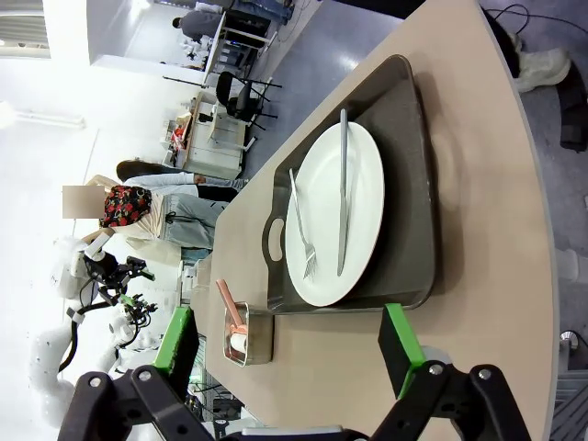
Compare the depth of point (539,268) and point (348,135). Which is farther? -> Point (348,135).
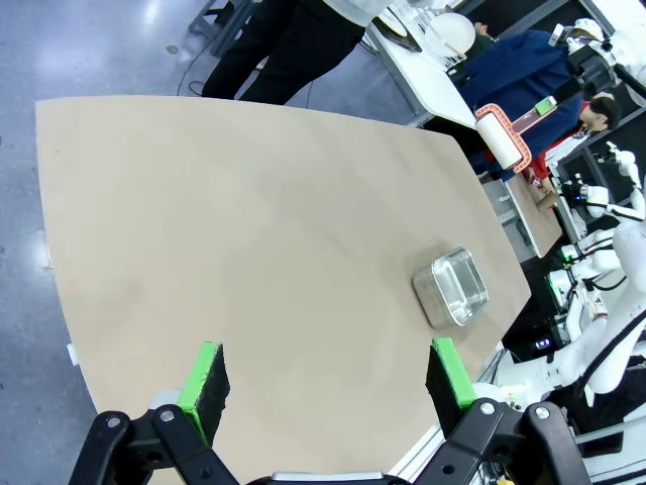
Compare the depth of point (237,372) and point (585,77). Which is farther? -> Point (585,77).
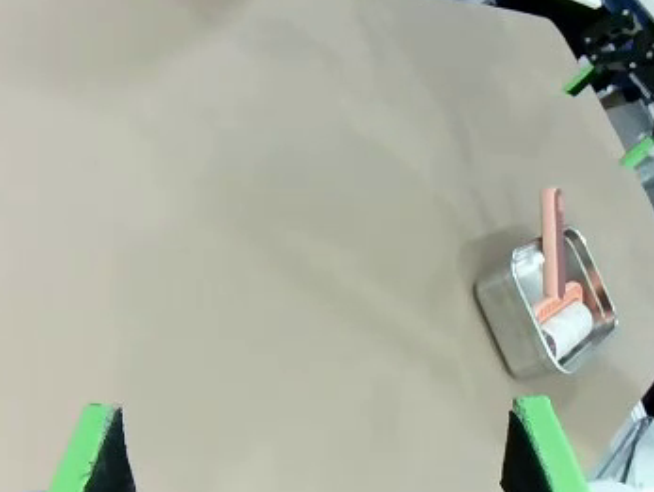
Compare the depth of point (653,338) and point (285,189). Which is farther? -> Point (653,338).
